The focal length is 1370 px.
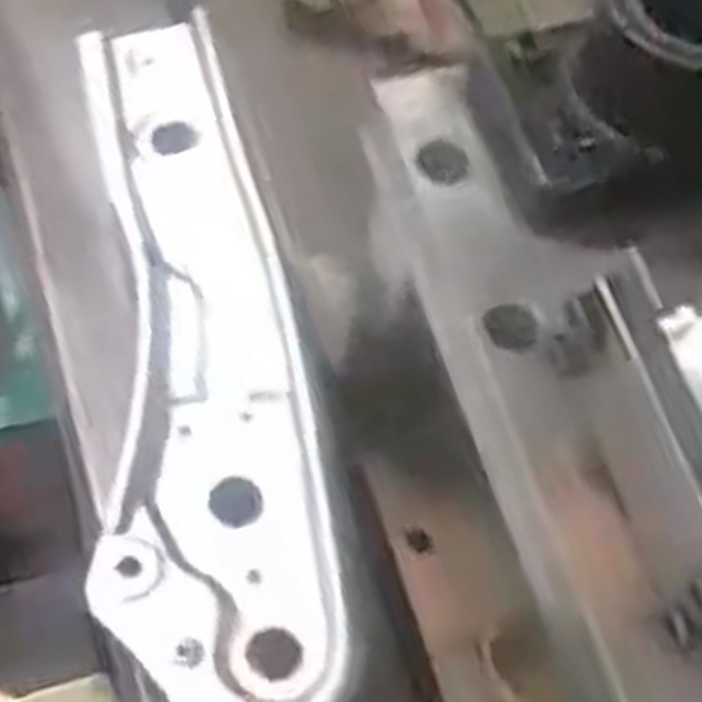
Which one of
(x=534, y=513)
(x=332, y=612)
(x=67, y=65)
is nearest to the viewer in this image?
(x=534, y=513)

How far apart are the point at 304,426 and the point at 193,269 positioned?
0.368ft

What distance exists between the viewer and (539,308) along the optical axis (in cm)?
49.9

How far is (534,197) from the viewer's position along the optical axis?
523 mm

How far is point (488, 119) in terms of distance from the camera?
544 millimetres

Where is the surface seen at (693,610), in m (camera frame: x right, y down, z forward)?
(0.102, 0.078, 0.423)

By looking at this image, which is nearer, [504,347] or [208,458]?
[504,347]

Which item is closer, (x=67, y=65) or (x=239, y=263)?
(x=239, y=263)

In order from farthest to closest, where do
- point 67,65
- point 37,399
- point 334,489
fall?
point 37,399
point 67,65
point 334,489

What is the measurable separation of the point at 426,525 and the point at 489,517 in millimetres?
33

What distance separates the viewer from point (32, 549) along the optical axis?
48.49 inches

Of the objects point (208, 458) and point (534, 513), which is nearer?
point (534, 513)

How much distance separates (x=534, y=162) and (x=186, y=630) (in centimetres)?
24.6

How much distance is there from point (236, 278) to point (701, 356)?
30.5cm

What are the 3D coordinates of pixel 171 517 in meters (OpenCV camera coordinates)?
(-0.084, 0.078, 0.634)

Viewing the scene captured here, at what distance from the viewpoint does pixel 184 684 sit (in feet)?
1.891

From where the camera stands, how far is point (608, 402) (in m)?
0.475

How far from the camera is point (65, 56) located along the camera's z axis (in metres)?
0.919

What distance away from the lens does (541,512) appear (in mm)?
499

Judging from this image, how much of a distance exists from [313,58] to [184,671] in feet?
1.453

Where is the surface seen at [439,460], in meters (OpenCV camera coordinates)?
(0.042, 0.053, 0.671)

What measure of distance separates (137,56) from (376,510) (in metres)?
0.300

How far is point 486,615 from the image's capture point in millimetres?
628
